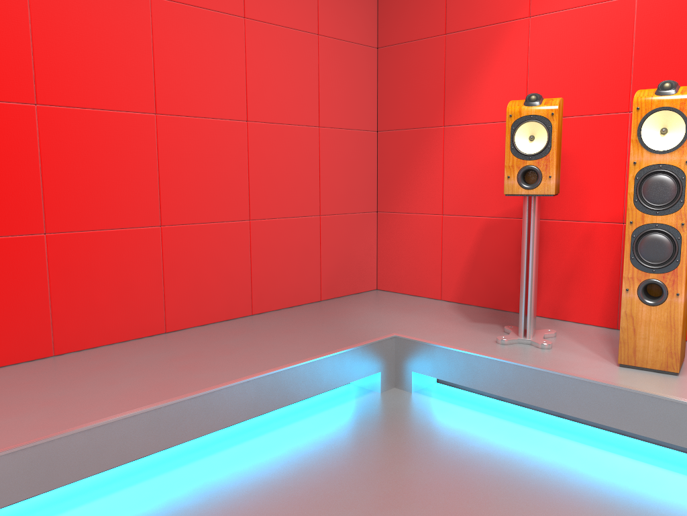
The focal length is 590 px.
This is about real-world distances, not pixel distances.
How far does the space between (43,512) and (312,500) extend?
2.58ft

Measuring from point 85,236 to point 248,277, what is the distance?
870 millimetres

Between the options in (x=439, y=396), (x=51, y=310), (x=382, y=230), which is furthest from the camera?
(x=382, y=230)

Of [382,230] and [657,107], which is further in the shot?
[382,230]

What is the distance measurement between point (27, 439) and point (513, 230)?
2.40 m

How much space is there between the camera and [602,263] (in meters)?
2.82

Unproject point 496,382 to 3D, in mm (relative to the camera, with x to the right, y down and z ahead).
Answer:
(611, 498, 2381)

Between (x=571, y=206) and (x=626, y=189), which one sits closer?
(x=626, y=189)

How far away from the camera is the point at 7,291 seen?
7.48 feet

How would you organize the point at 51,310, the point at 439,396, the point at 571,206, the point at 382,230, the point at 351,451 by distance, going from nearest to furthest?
the point at 351,451, the point at 51,310, the point at 439,396, the point at 571,206, the point at 382,230

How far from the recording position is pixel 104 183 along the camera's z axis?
2.51 m

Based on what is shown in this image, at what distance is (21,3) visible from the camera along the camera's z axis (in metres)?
2.23

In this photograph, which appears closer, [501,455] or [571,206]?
[501,455]

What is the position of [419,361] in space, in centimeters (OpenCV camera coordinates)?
(34, 46, 264)

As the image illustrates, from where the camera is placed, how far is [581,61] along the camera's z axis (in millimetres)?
2797

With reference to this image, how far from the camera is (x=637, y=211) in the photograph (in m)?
2.16

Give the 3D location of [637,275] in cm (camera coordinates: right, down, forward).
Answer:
(108, 6, 219)

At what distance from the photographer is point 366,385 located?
108 inches

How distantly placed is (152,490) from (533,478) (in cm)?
121

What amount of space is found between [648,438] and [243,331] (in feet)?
5.71

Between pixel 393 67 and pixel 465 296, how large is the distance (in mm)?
1430

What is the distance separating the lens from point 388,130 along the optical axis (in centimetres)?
365

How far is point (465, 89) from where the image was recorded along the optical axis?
3.24 metres
